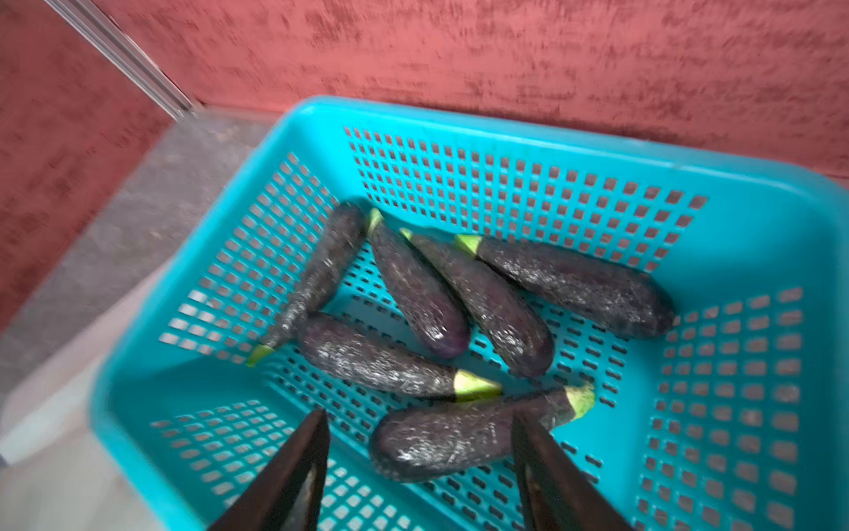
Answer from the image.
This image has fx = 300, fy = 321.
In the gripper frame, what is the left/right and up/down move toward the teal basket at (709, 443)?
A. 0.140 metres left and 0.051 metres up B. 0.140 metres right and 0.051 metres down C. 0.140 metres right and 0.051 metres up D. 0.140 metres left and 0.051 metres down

B

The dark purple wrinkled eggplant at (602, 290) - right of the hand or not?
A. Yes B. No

A

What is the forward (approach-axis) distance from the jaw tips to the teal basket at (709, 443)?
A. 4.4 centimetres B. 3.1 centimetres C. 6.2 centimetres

B

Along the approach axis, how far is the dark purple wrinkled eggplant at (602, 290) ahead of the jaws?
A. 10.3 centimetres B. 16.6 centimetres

A

